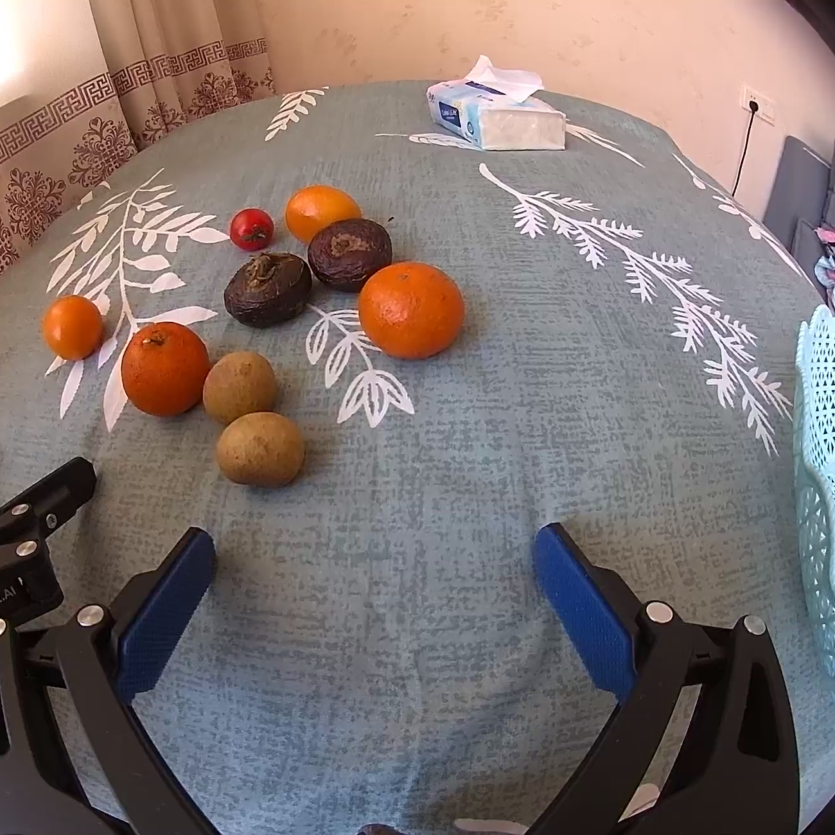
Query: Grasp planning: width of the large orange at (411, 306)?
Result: 3.9 cm
